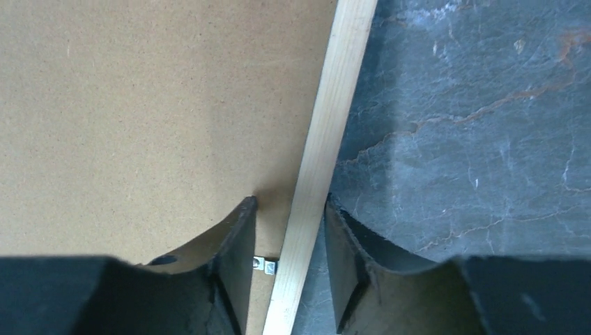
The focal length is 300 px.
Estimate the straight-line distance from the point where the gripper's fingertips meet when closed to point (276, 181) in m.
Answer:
0.013

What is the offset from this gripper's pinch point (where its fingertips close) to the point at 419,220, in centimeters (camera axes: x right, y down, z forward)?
(6.4, 0.9, 0.1)

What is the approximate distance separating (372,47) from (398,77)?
18 millimetres

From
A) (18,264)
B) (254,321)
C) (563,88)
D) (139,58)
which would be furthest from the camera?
(254,321)

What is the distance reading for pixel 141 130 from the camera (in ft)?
0.498

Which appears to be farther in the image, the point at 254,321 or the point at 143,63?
the point at 254,321

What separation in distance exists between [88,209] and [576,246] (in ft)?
0.835

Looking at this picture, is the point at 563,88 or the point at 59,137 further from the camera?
the point at 59,137

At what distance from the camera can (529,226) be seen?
0.142 m

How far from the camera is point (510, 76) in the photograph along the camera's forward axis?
12.8 cm

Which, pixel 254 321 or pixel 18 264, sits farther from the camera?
pixel 254 321

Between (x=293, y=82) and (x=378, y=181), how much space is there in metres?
0.063

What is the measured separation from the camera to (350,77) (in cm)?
12.4

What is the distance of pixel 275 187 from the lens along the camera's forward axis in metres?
0.152

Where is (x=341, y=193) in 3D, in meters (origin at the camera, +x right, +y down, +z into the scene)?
(0.024, 0.013, 0.154)

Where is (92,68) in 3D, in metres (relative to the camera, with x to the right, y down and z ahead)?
(-0.103, -0.051, 0.152)

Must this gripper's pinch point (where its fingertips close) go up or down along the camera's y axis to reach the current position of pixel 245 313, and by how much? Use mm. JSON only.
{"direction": "down", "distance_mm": 35}

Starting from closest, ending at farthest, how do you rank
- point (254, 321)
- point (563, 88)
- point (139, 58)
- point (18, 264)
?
point (18, 264)
point (563, 88)
point (139, 58)
point (254, 321)

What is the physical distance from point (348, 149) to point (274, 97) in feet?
0.143

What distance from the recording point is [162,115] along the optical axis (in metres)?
0.152

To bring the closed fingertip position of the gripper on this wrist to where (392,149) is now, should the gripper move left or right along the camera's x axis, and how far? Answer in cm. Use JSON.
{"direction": "right", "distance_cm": 4.8}

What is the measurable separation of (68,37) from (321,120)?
0.446 ft

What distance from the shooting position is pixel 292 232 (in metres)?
0.142

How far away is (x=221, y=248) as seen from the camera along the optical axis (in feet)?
0.271

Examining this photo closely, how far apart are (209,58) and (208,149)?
4.3 centimetres

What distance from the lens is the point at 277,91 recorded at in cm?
14.0

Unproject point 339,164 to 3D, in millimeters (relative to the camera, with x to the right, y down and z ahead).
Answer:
(23, -2, 150)
